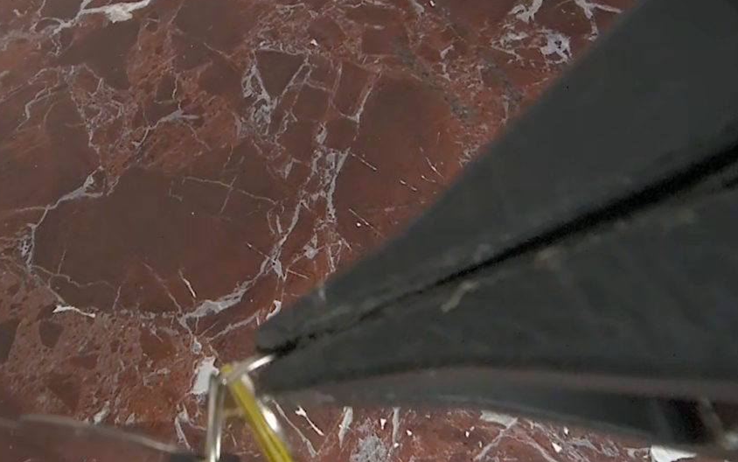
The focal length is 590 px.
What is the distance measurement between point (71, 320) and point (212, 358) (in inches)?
3.58

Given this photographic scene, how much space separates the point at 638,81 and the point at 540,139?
0.038ft

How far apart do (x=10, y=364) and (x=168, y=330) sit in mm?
96

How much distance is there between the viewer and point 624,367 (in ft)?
0.24

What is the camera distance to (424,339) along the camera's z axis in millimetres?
85

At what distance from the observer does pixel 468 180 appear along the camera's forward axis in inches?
3.38

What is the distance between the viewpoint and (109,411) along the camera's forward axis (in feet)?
1.05

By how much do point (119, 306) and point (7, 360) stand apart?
0.07 metres

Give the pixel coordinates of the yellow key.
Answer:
(268, 440)

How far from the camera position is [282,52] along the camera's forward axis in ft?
1.47

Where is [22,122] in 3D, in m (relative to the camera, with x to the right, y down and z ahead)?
(-0.259, -0.074, 0.388)

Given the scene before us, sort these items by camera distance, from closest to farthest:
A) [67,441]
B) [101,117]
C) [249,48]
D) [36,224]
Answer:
1. [67,441]
2. [36,224]
3. [101,117]
4. [249,48]

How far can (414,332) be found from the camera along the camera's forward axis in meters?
0.09

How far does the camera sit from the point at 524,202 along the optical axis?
0.267ft

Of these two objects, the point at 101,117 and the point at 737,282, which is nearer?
the point at 737,282

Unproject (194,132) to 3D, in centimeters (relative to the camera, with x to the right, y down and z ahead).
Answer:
(-12.7, -6.6, 40.6)

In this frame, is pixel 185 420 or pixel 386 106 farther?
pixel 386 106

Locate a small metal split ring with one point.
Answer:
(215, 429)

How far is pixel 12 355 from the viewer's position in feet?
1.05
